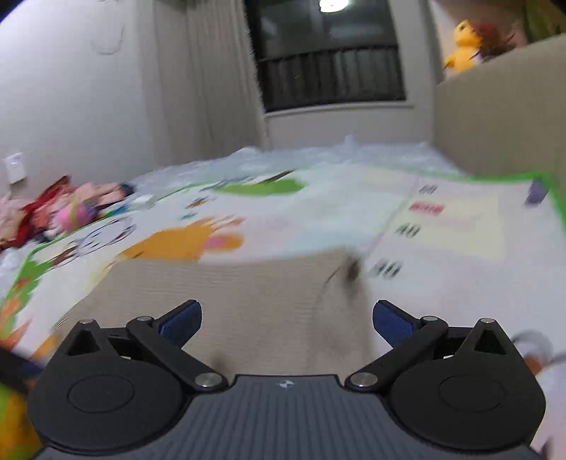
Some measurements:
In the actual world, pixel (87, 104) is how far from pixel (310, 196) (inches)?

68.1 in

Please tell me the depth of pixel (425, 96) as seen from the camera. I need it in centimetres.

163.1 cm

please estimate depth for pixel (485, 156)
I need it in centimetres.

47.8 cm

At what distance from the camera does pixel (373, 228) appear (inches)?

14.1 in

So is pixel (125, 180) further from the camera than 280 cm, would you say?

no

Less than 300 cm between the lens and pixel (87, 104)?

yes

